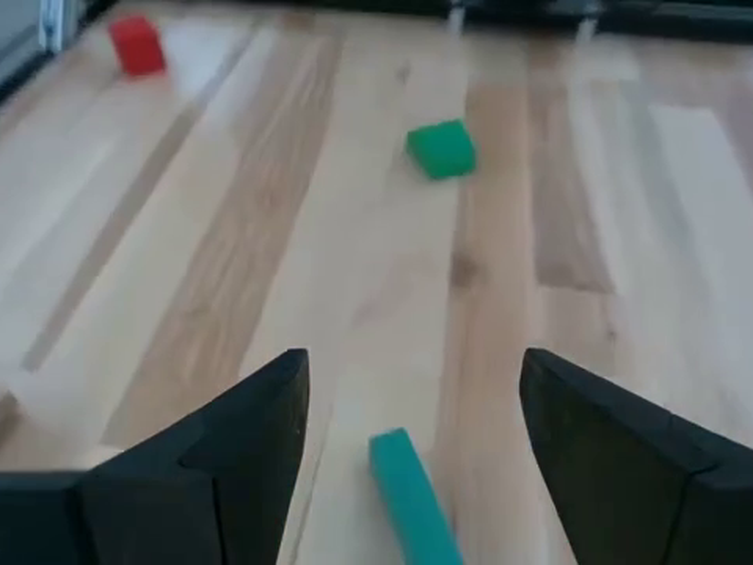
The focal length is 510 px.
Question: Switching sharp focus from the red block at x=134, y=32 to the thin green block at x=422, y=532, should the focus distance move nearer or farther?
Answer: nearer

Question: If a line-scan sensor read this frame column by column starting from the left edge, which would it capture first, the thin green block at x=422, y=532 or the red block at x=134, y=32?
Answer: the red block

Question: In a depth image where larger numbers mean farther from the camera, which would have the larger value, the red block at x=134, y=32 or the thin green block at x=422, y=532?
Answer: the red block

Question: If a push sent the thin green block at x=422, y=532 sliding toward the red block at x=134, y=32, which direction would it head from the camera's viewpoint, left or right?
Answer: left

